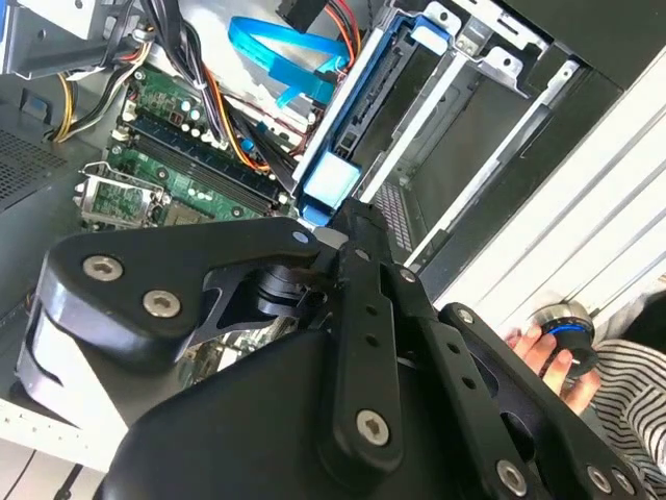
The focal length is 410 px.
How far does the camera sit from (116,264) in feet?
0.250

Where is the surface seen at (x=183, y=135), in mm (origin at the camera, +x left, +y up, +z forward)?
(125, 94, 348)

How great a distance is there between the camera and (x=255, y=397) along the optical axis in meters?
0.070

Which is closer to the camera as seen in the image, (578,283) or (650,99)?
(650,99)

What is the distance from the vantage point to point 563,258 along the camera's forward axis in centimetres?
41.8

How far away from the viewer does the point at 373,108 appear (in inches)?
8.08

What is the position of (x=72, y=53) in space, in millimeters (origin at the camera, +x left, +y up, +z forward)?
(152, 114, 239)

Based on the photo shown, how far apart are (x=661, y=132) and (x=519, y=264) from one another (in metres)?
0.163

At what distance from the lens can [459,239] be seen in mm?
217

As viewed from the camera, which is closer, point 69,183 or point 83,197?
point 69,183

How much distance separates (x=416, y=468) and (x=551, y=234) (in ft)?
1.292

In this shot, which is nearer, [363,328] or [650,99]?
[363,328]

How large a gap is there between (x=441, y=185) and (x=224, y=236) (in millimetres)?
230

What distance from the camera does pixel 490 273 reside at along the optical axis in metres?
0.433

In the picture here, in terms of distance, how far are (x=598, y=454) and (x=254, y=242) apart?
92mm

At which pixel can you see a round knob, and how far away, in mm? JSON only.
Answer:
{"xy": [567, 323], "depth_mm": 431}

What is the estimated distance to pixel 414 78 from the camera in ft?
0.648

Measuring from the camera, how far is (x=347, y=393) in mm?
69
